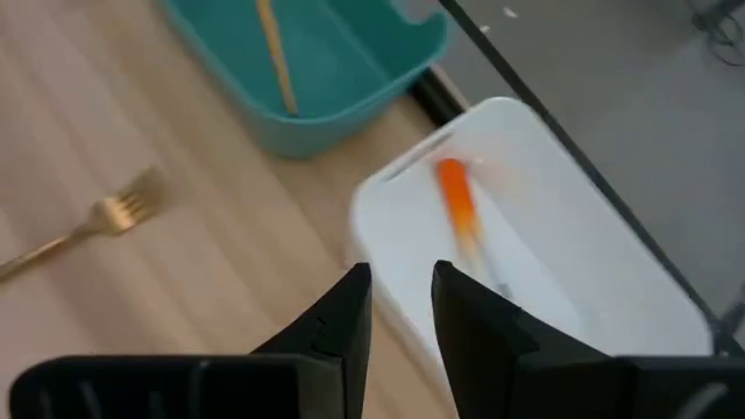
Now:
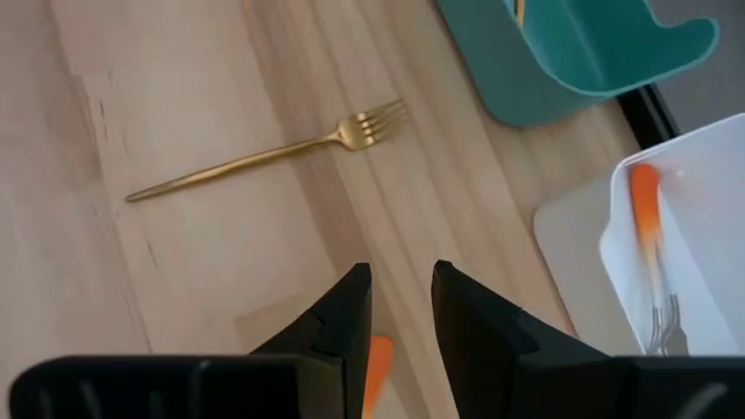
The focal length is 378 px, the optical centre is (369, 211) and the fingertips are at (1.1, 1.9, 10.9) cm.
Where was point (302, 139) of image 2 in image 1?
[48, 240]
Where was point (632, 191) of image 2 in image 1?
[444, 188]
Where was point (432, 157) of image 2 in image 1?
[214, 216]
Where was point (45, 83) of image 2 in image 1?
out of view
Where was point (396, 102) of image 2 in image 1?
[149, 174]
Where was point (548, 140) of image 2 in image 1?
[343, 159]
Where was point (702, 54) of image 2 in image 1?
[443, 43]
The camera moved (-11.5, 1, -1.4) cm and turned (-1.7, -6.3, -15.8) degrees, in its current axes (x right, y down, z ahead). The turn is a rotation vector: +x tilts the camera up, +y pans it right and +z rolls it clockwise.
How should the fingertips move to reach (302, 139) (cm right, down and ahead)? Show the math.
Same point in image 1: (48, 240)
Lens distortion: small
Corrected for the turn = (48, 240) rotated by (1.7, 6.3, 15.8) degrees = (118, 151)
Disparity in x = 118 - 302 = -184 px
Pixels from centre = 118 - 369 = -251 px
Depth = (focal length * move right - pixels from centre * move ahead) / disparity = (378 * (-11.5) - (-251) * (-1.4)) / (-184) = (-4347 - 351.4) / (-184) = -4698.4 / (-184) = 25.5 cm
Right of the camera = (x - centre x) * depth / focal length = (302 - 369) * 25.5 / 378 = -4.5 cm
Down from the camera = (y - centre y) * depth / focal length = (139 - 211) * 25.5 / 378 = -4.9 cm
Offset = (right, down, depth) - fingertips = (-4.5, -4.9, 25.5) - (1.1, 1.9, 10.9) = (-5.6, -6.8, 14.6) cm
Between the fingers? no
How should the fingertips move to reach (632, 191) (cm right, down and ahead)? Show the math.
Same point in image 1: (444, 188)
Lens distortion: small
Corrected for the turn = (444, 188) rotated by (1.7, 6.3, 15.8) degrees = (493, 204)
Disparity in x = 493 - 632 = -139 px
Pixels from centre = 493 - 369 = 124 px
Depth = (focal length * move right - pixels from centre * move ahead) / disparity = (378 * (-11.5) - 124 * (-1.4)) / (-139) = (-4347 - (-173.6)) / (-139) = -4173.4 / (-139) = 30.0 cm
Right of the camera ~ 21.1 cm
Down from the camera ~ -1.6 cm
Offset = (right, down, depth) - fingertips = (21.1, -1.6, 30.0) - (1.1, 1.9, 10.9) = (20.0, -3.5, 19.1) cm
Between the fingers? no
